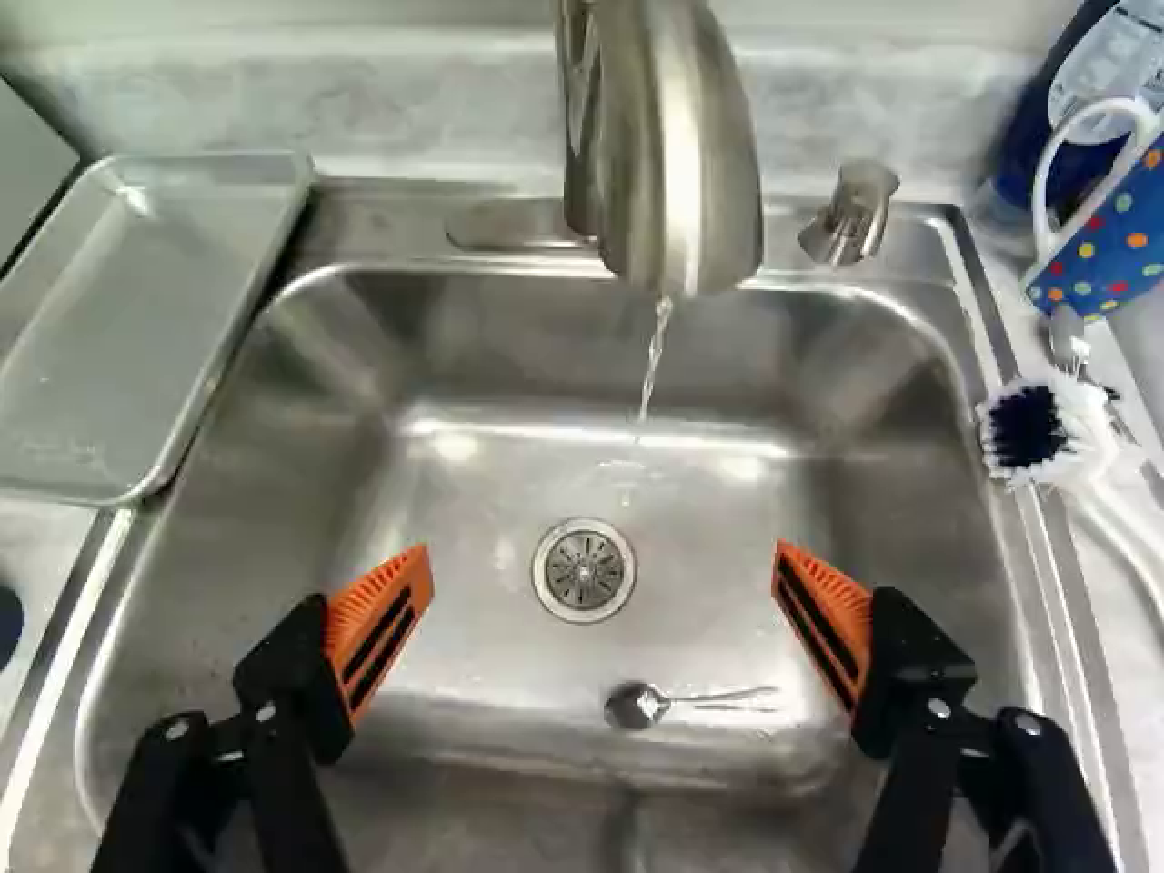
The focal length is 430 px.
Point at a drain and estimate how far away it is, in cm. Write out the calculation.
Position in the image: (582, 570)
Edge pixels: (536, 547), (631, 595)
Size in the image = √((631 - 536)² + (595 - 547)²) = 106 px
Actual size ≈ 11.5 cm
Distance = focal length · actual size / size in the image = 430 · 11.5 / 106 = 46.7 cm
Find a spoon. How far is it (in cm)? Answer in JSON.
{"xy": [637, 706], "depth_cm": 42.7}
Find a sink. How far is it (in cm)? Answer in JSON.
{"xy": [457, 519], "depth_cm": 49.2}
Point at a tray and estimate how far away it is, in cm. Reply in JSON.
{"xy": [137, 328], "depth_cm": 34.0}
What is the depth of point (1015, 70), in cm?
30.6
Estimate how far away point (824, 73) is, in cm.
32.1
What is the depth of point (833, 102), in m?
0.337
